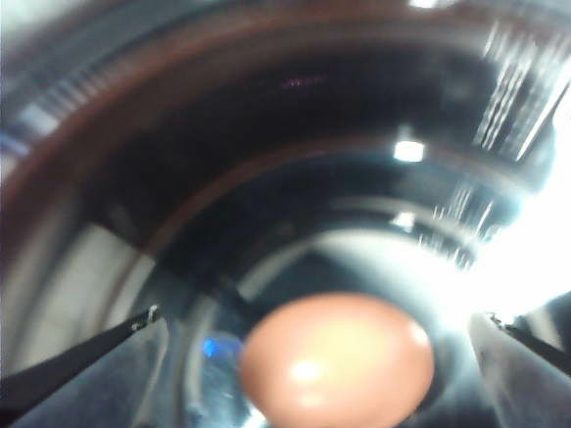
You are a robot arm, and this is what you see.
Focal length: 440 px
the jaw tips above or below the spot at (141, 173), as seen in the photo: below
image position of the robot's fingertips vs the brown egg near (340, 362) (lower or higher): higher
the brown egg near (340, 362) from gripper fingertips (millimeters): 27
